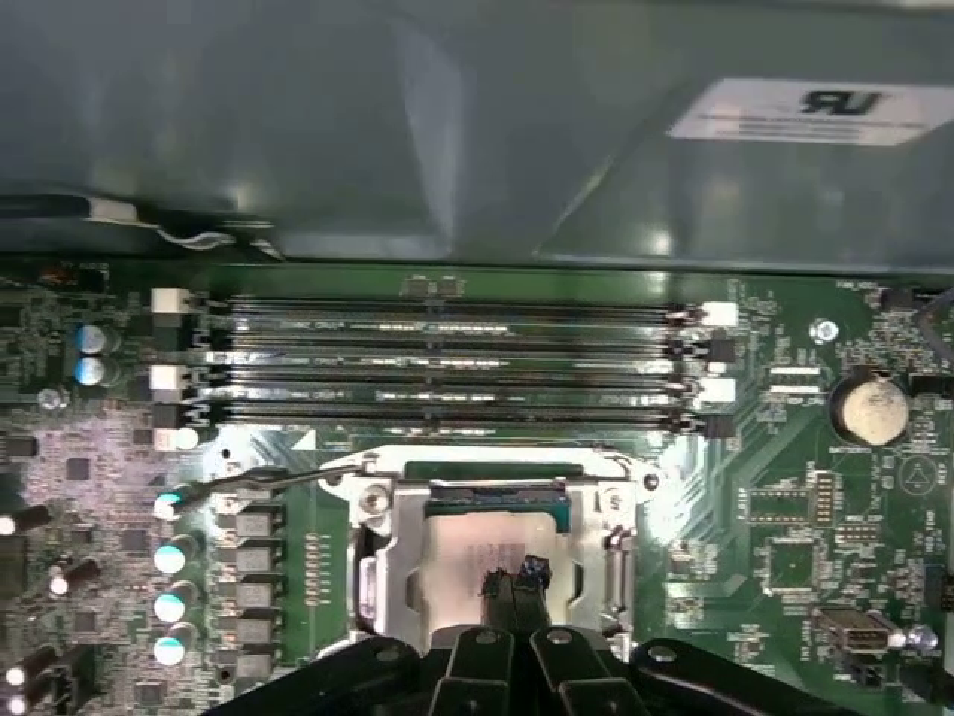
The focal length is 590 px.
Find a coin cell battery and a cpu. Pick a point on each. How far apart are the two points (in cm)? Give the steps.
Coin cell battery: at (868, 407), depth: about 17.5 cm
Cpu: at (455, 539), depth: about 16.9 cm
Offset in the image plane: about 12.9 cm
Depth offset = 17.5 - 16.9 = 0.6 cm
Distance = sqrt(offset in the image plane^2 + depth offset^2) = sqrt(12.9^2 + 0.6^2) = 12.9 cm
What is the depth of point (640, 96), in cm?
6.4
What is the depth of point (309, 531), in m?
0.176
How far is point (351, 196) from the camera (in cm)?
11.7
